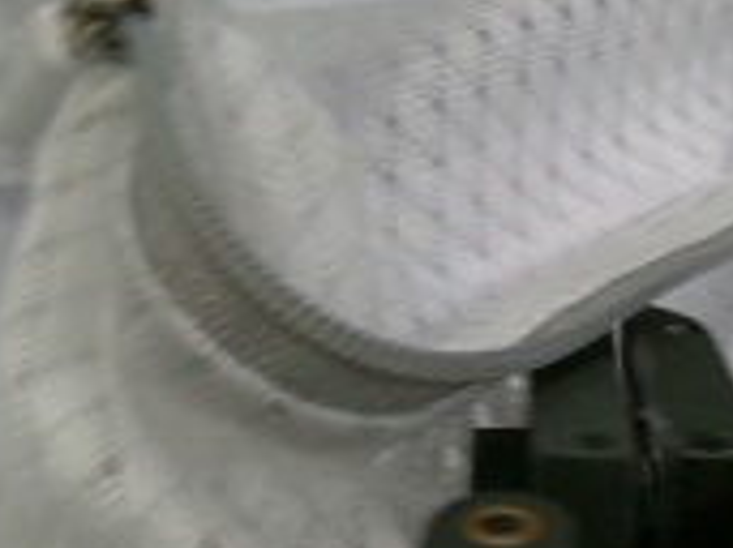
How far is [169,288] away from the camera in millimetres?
99

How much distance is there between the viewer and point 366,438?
98 millimetres

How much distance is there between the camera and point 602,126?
12.9 centimetres

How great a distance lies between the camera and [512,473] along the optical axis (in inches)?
3.43

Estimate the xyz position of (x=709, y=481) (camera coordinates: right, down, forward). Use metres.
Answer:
(0.029, 0.017, 0.074)

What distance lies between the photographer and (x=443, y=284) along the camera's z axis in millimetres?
108

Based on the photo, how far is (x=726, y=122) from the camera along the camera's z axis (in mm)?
141

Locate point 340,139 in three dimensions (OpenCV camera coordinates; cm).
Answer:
(-0.3, -1.6, 11.9)

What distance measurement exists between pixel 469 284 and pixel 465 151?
0.068ft

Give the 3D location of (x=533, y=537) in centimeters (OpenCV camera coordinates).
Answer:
(1.3, 2.1, 7.0)

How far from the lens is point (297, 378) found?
0.097 metres

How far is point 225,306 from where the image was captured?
0.096 meters

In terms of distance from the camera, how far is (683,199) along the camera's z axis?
13.1cm
